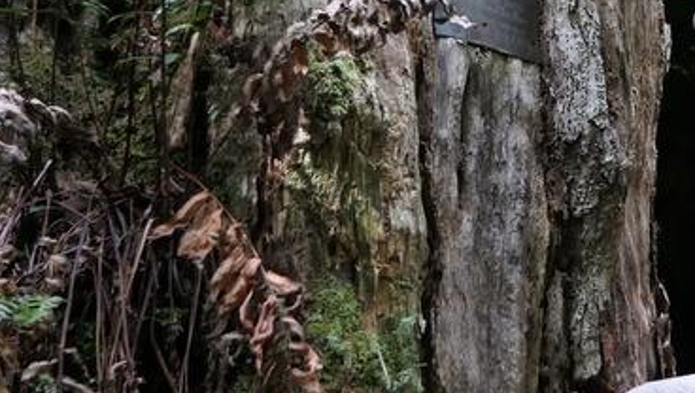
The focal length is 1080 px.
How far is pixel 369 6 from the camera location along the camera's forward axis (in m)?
2.62

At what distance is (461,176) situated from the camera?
3538 mm

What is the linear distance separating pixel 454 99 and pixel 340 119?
0.71 meters

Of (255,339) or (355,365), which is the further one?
(355,365)

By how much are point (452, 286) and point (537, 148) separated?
0.71 meters

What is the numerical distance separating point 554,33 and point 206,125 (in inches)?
54.8

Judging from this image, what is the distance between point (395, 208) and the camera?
3086mm

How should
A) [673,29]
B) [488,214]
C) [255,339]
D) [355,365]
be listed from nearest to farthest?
1. [255,339]
2. [355,365]
3. [488,214]
4. [673,29]

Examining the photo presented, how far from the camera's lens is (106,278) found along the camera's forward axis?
2782 mm

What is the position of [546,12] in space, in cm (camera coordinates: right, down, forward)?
(72, -67, 387)

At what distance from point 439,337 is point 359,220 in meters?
0.49

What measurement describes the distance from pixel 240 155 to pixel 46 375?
33.2 inches

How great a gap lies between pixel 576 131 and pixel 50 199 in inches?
71.8

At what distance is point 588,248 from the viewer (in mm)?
3802

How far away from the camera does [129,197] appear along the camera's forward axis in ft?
9.46

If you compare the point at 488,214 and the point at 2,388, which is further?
the point at 488,214

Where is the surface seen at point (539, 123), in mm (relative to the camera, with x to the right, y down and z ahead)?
(678, -257, 3778)

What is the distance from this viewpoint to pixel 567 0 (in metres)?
3.87

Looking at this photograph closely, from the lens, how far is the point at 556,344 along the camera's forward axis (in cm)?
374

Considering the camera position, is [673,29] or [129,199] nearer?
[129,199]

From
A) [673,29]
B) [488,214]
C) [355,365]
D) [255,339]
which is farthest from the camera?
[673,29]

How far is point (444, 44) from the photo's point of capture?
3578 mm

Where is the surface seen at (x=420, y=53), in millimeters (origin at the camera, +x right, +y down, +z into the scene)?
(229, -451, 3399)
